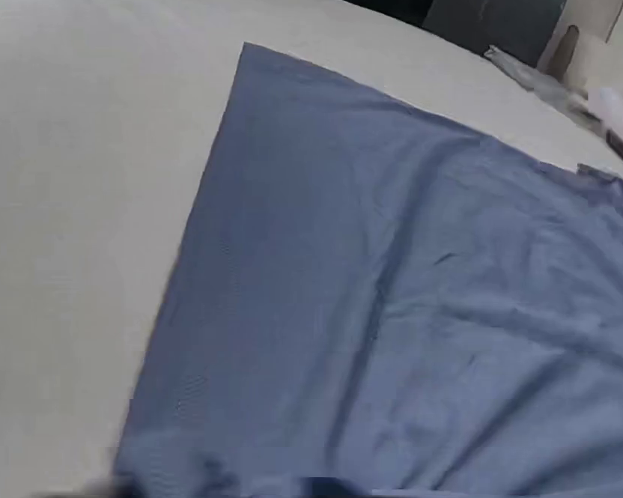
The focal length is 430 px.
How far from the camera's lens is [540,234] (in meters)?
0.292

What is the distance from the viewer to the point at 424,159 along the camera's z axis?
12.37 inches

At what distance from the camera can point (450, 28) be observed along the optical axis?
257.9 centimetres

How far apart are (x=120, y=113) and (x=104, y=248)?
0.423 ft

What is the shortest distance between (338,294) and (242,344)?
4.9 centimetres

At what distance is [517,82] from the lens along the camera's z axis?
105.7 centimetres

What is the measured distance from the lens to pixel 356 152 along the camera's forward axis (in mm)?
287

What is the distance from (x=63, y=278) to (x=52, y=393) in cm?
5.2

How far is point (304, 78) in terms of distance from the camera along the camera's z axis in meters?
0.369

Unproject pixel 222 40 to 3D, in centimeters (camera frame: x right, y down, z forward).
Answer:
(-8.9, -23.5, 43.5)

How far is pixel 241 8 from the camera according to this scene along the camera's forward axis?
617 millimetres

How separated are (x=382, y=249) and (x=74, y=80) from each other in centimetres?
25.4

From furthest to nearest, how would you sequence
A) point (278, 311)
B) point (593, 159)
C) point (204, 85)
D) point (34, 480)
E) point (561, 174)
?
1. point (593, 159)
2. point (561, 174)
3. point (204, 85)
4. point (278, 311)
5. point (34, 480)

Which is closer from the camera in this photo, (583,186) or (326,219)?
(326,219)

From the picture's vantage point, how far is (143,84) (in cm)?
29.4

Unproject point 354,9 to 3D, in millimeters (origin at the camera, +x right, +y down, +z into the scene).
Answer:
(136, -636, 1034)

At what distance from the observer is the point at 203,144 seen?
249 millimetres

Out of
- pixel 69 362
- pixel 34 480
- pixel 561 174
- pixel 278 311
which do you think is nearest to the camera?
pixel 34 480

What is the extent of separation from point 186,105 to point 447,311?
220 millimetres

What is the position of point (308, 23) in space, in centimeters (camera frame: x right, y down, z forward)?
(0.8, -37.3, 65.0)

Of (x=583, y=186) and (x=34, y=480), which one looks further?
(x=583, y=186)

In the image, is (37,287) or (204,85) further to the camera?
(204,85)

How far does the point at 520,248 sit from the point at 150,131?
9.88 inches
